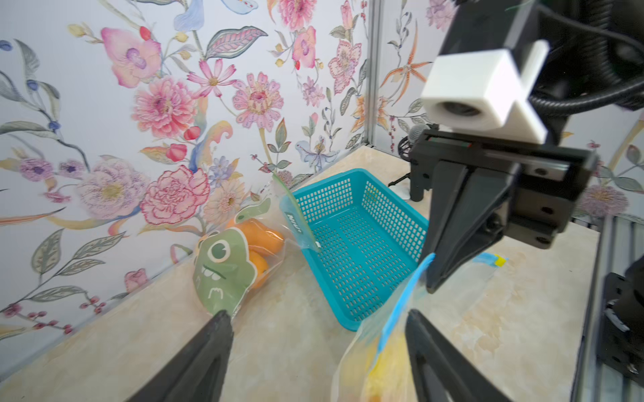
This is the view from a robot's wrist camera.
How do the spot at pixel x=104, y=170 and the zipper located at x=405, y=295 compare, which is closer to the camera? Tell me briefly. The zipper located at x=405, y=295, I think.
Quick one: depth of the spot at pixel x=438, y=368? Tell me briefly. Estimated at 7.1 cm.
How far apart, point to point, are the spot at pixel x=112, y=202 and the zipper located at x=405, y=295? Tell me briefly. Around 57.4 cm, point to point.
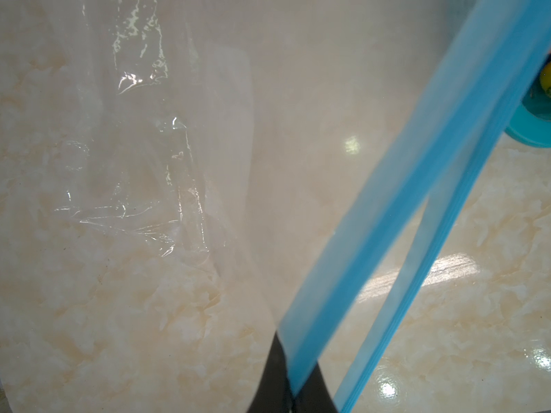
How do the spot at pixel x=331, y=81 and the spot at pixel x=18, y=396 compare, which is closer to the camera? Tell me briefly. The spot at pixel x=331, y=81, I think.
Quick one: depth of the spot at pixel x=447, y=241? Tell me briefly. Estimated at 21.9 cm.
How far apart, point to point, are the spot at pixel x=287, y=167 and the spot at pixel x=18, y=396? Tell me briefly. Around 41.0 cm, point to point.
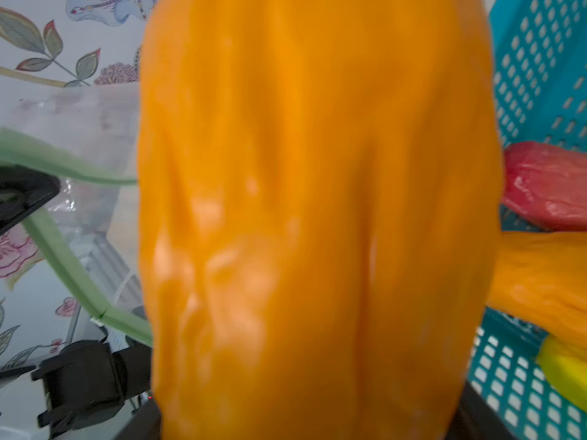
How do the spot at pixel x=492, y=343 and the spot at pixel x=133, y=37 compare, which is closer to the camera? Tell me briefly. The spot at pixel x=492, y=343, I think.
Quick one: depth of the spot at pixel x=49, y=150? Tell me briefly. Estimated at 15.2 cm.
How far apart, point to point, are the spot at pixel x=464, y=387 and the spot at pixel x=133, y=37? Tell me briefly. Around 71.5 cm, point to point.
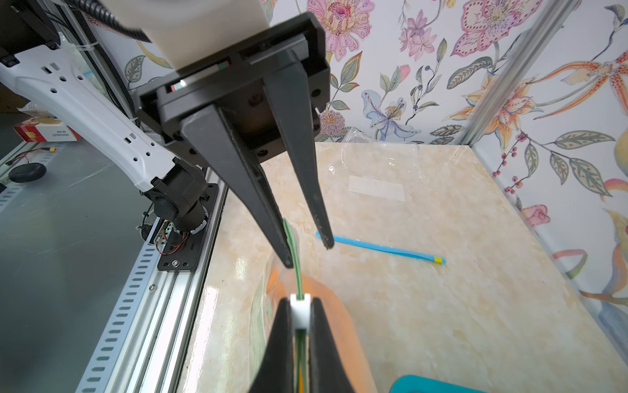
How do the spot at pixel x=355, y=95 and the spot at pixel x=452, y=225 compare, which is closer to the camera? Tell me briefly. The spot at pixel x=452, y=225, I think.
Quick one: depth of the spot at pixel x=497, y=230? Tell me briefly. Estimated at 49.1 cm.
How far apart, point to point, are the blue strip located at x=380, y=249 and the spot at pixel x=256, y=154? Tell me briefly. Around 38.5 cm, point to point.
